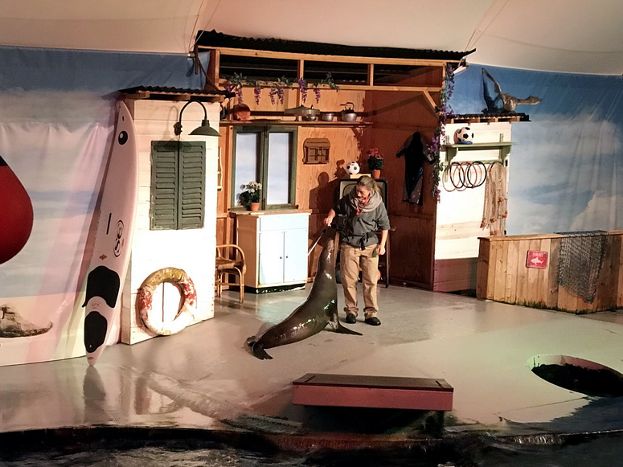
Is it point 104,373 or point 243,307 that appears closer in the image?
point 104,373

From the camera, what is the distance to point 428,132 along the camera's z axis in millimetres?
11585

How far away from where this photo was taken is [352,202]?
9.68 meters

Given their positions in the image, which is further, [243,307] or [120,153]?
[243,307]

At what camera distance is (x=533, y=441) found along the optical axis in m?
6.98

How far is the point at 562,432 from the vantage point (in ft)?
23.0

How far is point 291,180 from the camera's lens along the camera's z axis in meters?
11.7

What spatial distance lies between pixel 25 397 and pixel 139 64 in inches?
135

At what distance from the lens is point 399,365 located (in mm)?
8317

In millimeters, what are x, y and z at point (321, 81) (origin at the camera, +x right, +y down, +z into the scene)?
(126, -1833, 11027)

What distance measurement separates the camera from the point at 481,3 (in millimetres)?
10903

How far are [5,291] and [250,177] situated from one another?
384 centimetres

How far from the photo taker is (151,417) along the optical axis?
7043 millimetres

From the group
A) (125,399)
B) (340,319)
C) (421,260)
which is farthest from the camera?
(421,260)

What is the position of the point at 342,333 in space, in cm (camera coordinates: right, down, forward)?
(32, 103, 939)

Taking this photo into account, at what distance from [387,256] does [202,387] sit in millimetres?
4728

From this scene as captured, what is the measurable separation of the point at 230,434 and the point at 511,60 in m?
7.28

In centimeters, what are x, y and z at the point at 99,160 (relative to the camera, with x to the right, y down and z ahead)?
(-204, -70, 876)

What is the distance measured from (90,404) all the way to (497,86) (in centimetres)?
712

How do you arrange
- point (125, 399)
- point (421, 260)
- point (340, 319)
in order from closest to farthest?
1. point (125, 399)
2. point (340, 319)
3. point (421, 260)

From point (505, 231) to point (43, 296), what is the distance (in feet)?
21.1

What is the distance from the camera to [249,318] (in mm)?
9916

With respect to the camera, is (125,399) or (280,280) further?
(280,280)
